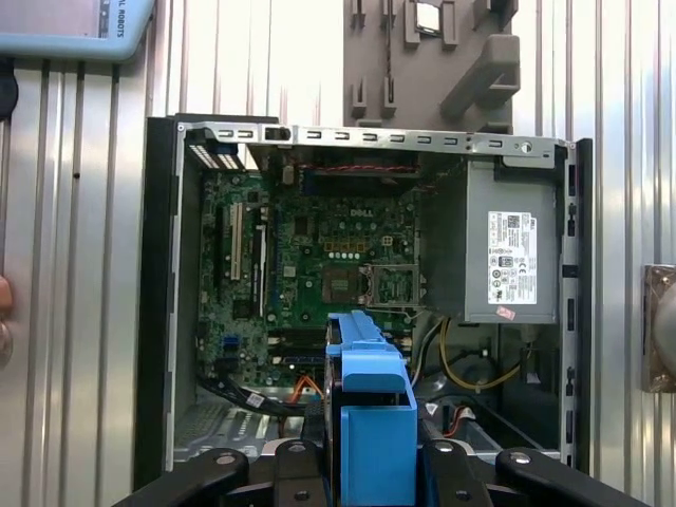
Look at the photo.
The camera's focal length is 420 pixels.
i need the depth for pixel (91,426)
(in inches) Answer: About 18.7 inches.
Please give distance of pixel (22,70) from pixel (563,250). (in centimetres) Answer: About 61.5 centimetres.
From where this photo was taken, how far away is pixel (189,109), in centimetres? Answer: About 49.8 centimetres.
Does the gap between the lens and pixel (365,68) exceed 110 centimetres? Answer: No.
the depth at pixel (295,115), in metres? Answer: About 0.505 metres.
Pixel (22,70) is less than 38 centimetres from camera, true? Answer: No.
